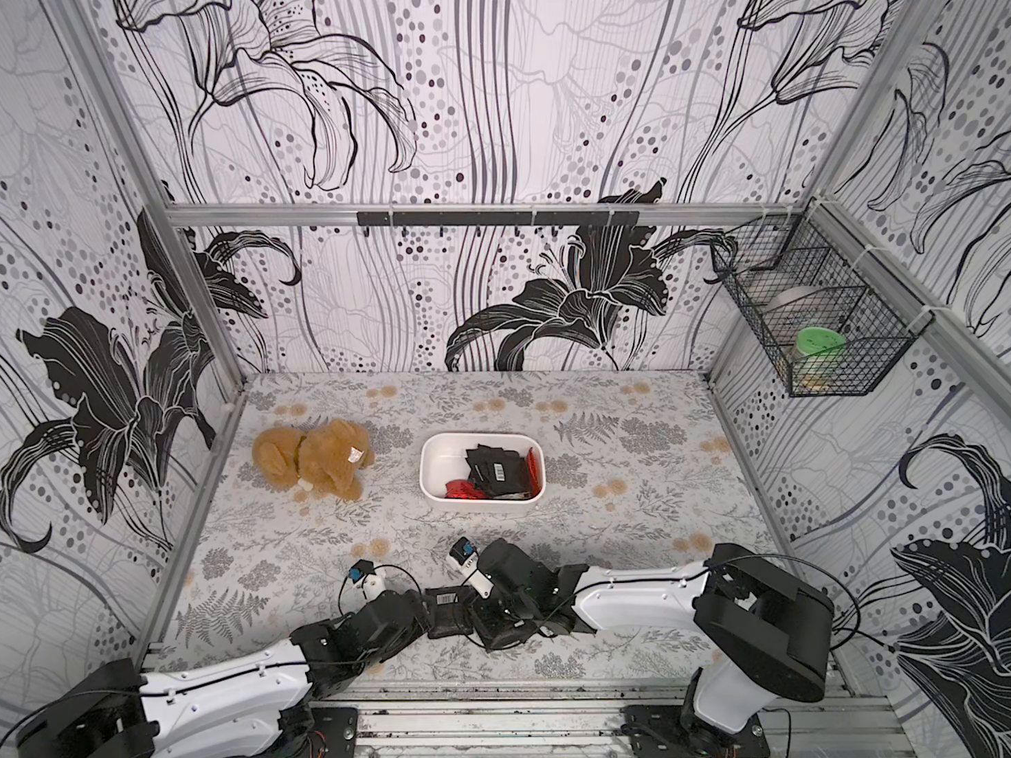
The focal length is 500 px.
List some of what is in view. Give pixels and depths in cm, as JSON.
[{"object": "red foil tea bag", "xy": [454, 488], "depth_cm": 100.2}, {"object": "brown plush dog toy", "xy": [332, 458], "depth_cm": 94.3}, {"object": "white plastic storage box", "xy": [442, 455], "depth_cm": 106.7}]
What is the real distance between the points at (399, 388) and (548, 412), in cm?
36.0
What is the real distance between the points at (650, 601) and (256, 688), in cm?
42.9
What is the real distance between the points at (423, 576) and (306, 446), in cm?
33.5
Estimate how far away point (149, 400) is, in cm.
91.5
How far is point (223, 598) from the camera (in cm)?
89.3
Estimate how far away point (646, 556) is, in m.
0.94
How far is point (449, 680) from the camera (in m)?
0.81
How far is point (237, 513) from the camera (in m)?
1.00
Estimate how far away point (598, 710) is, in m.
0.78
